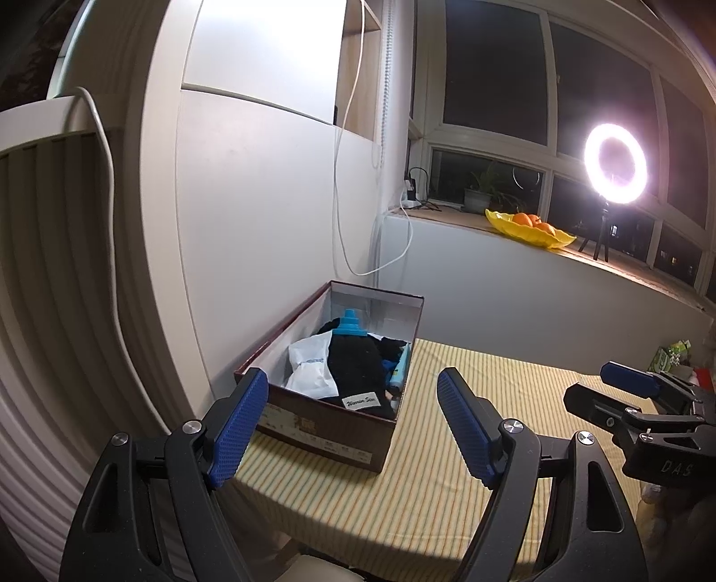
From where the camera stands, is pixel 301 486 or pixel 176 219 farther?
pixel 301 486

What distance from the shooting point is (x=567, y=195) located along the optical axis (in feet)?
3.457

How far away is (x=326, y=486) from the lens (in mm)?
256

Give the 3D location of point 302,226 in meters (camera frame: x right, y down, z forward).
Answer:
(-0.075, -0.106, 0.395)

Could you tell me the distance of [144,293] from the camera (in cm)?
18.1

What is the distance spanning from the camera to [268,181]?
0.300 m

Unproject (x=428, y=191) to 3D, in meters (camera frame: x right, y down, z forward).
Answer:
(0.408, -0.574, 1.364)

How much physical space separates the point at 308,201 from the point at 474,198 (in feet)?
3.465

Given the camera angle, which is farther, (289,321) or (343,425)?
(289,321)

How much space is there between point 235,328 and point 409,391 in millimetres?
273

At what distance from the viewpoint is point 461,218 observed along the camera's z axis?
852 mm

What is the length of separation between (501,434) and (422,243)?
70.9 cm

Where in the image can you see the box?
(331, 430)

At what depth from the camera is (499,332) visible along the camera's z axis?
73.4 cm

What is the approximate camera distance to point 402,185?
0.922m

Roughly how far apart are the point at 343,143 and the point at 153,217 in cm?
38.2

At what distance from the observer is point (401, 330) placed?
53.4 centimetres

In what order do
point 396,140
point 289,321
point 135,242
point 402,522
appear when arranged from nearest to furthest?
point 135,242 < point 402,522 < point 289,321 < point 396,140
